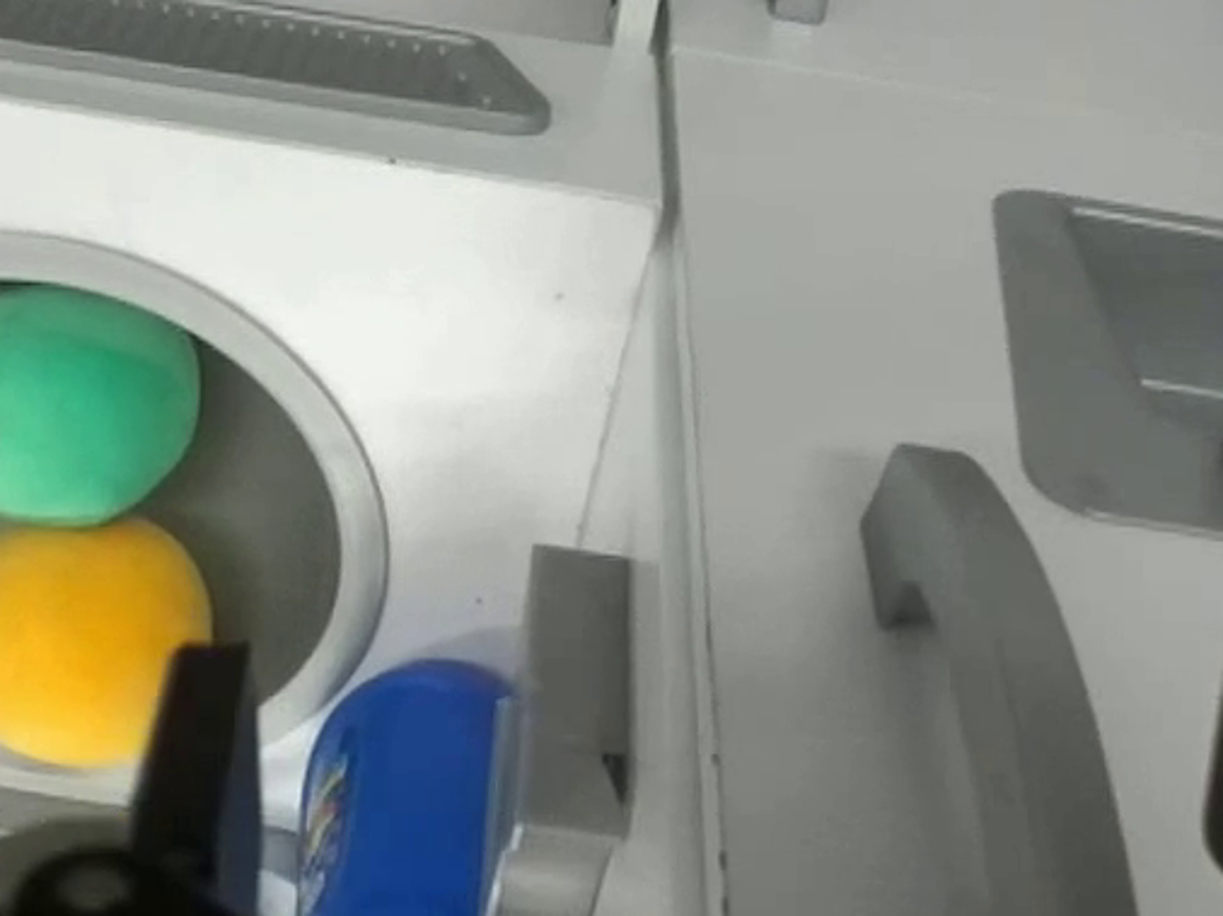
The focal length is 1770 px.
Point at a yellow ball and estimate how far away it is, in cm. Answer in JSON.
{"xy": [78, 632], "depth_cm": 42.9}
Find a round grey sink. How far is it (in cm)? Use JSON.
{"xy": [281, 484], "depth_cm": 42.4}
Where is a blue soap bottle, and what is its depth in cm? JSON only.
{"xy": [409, 813], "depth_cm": 38.1}
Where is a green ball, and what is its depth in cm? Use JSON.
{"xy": [66, 407], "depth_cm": 41.5}
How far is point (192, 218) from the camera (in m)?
0.371
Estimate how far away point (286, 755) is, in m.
0.456
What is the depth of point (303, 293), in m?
0.378
